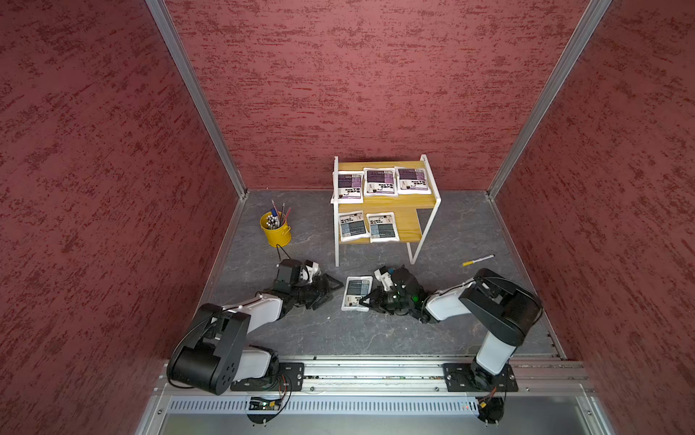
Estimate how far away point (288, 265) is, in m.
0.727
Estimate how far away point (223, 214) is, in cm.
112.5
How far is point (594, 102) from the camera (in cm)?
74.4
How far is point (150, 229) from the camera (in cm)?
71.4
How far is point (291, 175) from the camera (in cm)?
120.9
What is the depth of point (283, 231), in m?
0.979
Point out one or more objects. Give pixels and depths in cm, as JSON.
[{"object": "purple coffee bag", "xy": [350, 182], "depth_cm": 77.0}, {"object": "pens in bucket", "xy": [276, 219], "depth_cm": 100.0}]
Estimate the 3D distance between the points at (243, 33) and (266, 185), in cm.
62.8
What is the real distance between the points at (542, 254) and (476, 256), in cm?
21.9
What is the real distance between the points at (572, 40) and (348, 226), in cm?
87.6
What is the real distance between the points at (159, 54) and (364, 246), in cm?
87.9
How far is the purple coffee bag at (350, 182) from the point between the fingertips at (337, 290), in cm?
36.7
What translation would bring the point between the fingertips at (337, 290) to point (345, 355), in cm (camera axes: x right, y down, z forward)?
3.2, 17.5, -7.6
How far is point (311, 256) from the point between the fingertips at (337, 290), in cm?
19.9
